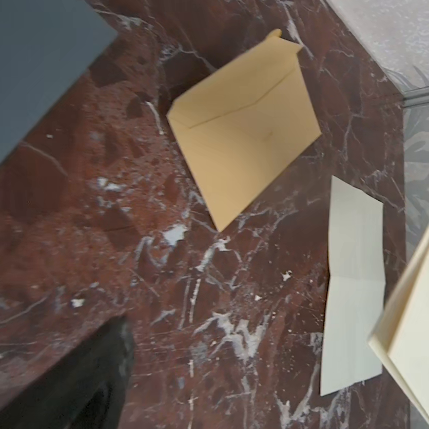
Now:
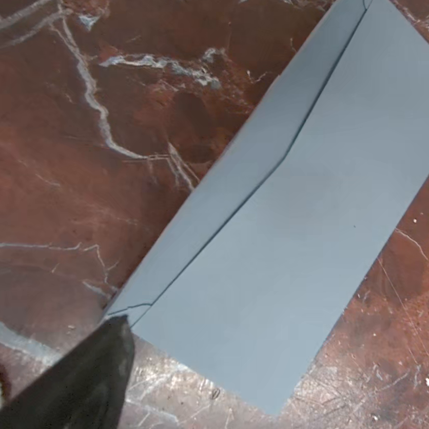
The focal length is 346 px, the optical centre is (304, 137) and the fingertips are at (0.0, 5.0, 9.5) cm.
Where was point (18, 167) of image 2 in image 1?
out of view
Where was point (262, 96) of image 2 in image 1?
out of view
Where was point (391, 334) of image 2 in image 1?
[20, 255]
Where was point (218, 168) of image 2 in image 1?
out of view
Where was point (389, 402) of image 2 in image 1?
[20, 333]
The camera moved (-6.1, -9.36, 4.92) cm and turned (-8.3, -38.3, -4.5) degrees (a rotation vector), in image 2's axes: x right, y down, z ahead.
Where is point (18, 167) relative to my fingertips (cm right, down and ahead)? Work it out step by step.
In image 1: out of view, so can't triangulate
Depth by eye ≈ 15.5 cm
Right of the camera ≈ -12.9 cm
Down from the camera ≈ 1.2 cm
Offset = (right, down, depth) - fingertips = (-12.9, 1.2, 15.5) - (0.0, 5.0, 9.5) = (-12.9, -3.8, 6.0) cm
Would closing now pinch that exact spot? no
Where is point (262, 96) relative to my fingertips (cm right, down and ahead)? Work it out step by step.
In image 1: out of view, so can't triangulate
Depth by eye ≈ 18.8 cm
Right of the camera ≈ -2.2 cm
Down from the camera ≈ -2.1 cm
Offset = (right, down, depth) - fingertips = (-2.2, -2.1, 18.8) - (0.0, 5.0, 9.5) = (-2.2, -7.1, 9.3) cm
Would closing now pinch that exact spot? no
